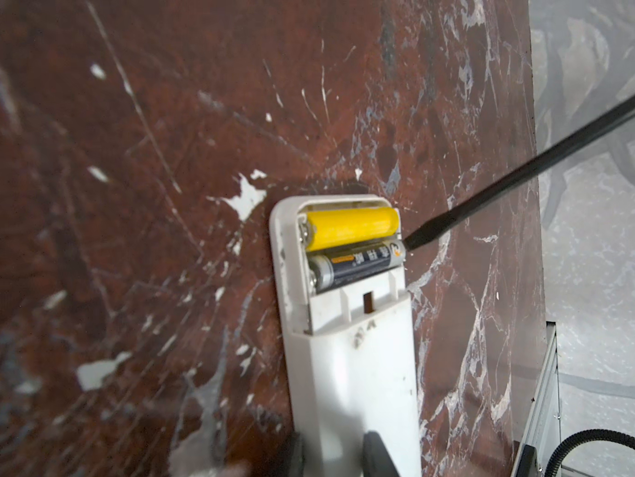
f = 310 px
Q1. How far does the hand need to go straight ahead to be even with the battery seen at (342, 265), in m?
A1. 0.021

